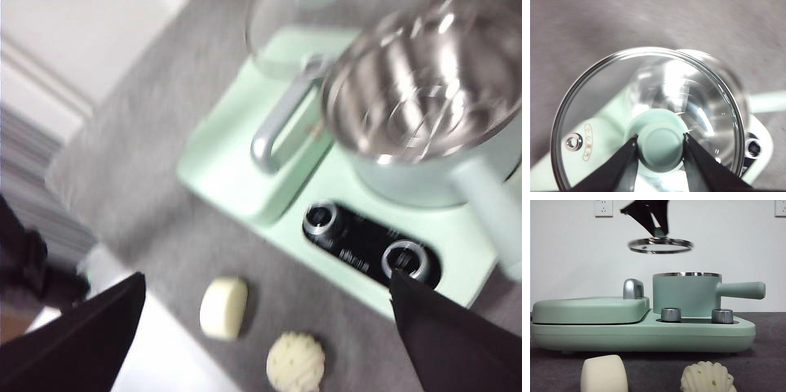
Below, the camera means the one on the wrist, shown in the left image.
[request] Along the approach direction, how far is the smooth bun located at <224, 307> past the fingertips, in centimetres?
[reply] 21.6 centimetres
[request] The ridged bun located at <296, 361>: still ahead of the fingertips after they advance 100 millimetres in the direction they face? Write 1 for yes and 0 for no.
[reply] 1
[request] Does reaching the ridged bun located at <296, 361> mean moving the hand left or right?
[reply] right
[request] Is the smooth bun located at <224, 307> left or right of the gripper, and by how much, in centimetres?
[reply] left: 4.6 centimetres
